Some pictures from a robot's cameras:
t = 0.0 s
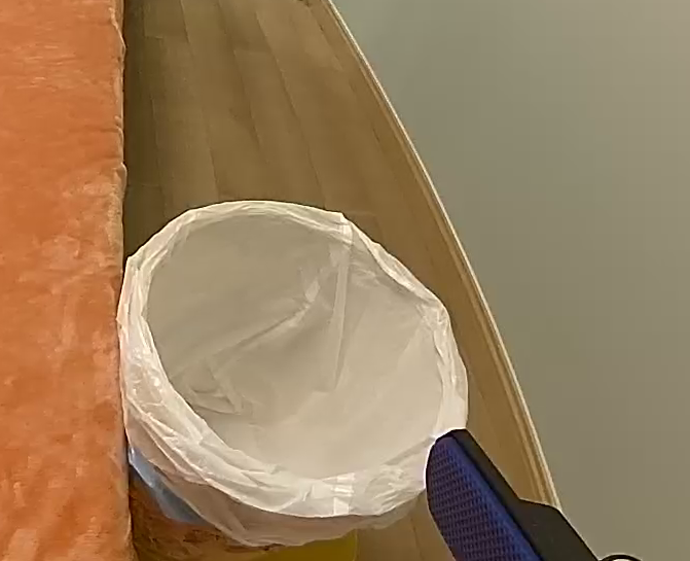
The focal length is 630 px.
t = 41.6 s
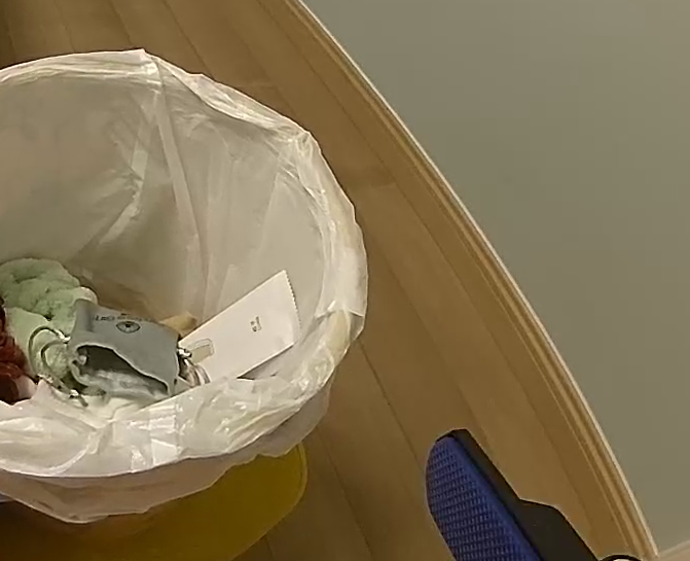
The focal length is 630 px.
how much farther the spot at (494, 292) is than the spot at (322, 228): 68.6 cm
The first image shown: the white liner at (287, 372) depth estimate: 59.5 cm
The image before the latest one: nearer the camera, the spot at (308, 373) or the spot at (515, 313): the spot at (308, 373)
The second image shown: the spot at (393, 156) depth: 117.0 cm
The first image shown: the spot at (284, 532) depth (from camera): 35.4 cm
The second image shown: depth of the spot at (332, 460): 81.8 cm
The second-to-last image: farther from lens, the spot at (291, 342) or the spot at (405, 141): the spot at (405, 141)
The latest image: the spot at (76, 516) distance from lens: 24.0 cm
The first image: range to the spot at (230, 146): 137.8 cm
